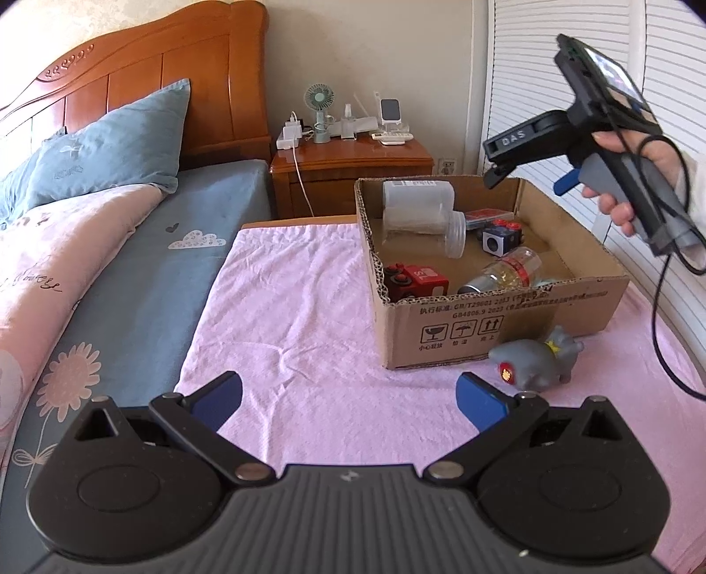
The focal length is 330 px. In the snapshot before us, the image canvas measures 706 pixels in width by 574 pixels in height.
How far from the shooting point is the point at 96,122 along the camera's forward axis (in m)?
0.734

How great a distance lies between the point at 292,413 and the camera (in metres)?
0.242

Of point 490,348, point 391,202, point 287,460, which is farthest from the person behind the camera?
point 391,202

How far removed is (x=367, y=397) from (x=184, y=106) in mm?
1062

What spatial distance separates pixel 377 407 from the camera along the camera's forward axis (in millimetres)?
243

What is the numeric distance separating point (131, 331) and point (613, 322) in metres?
0.651

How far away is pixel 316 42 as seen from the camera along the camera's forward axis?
3.029 ft

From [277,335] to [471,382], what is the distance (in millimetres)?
218

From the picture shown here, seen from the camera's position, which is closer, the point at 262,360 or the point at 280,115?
the point at 262,360

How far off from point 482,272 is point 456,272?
6.5 cm

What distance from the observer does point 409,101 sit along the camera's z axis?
1.103m

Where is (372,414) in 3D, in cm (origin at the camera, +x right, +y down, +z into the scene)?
(1.8, 9.0, 23.9)

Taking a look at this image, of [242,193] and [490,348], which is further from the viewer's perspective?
[242,193]

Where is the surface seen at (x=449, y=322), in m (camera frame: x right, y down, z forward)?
(0.074, 0.020, 0.234)

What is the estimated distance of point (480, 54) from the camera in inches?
37.28

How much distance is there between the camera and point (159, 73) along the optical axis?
80.1cm

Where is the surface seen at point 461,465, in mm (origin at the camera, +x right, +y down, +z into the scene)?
(24, 36, 60)

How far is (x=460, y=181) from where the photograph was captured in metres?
0.414

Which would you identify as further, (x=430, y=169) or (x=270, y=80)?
(x=270, y=80)

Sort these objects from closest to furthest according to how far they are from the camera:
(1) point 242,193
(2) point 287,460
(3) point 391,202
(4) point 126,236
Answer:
(2) point 287,460
(3) point 391,202
(4) point 126,236
(1) point 242,193

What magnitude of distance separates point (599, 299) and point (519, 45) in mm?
1010

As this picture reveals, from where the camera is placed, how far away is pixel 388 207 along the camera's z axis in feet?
1.251

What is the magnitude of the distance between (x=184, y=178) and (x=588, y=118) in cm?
104.5
